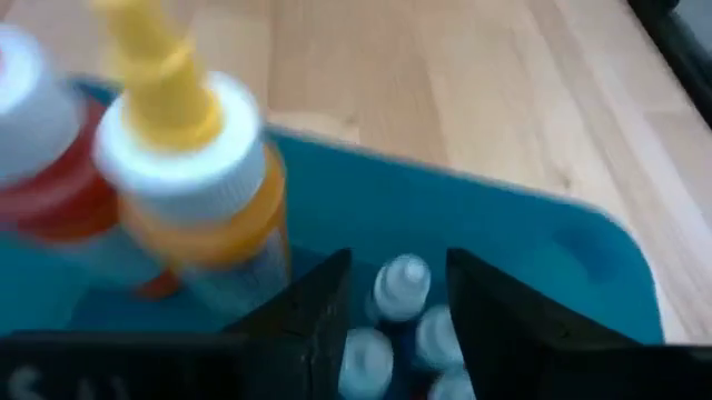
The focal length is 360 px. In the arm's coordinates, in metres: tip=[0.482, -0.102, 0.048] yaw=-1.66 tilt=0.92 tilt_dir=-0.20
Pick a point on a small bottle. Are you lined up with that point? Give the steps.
Small bottle: pixel (367, 361)
Where the gripper would land if lowered straight down: (386, 276)
Offset right in the picture ≈ -0.005 m
Offset up in the picture ≈ -0.026 m
Picture right, in the arm's axes = (cos(yaw), sin(yaw)) = (cos(-1.66), sin(-1.66)) = (-0.089, -0.996)
Picture up, in the arm's axes = (-sin(yaw), cos(yaw)) = (0.996, -0.089)
Move = offset right × picture right + offset up × picture up = -0.005 × (-0.089, -0.996) + (-0.026) × (0.996, -0.089) = (-0.025, 0.007) m
New position = tip + move = (0.482, -0.102) + (-0.025, 0.007) = (0.457, -0.095) m
Length of the move = √((-0.025)² + 0.007²) = 0.026 m
Lined up (within 0.02 m)? 0.026 ≥ 0.02, so no
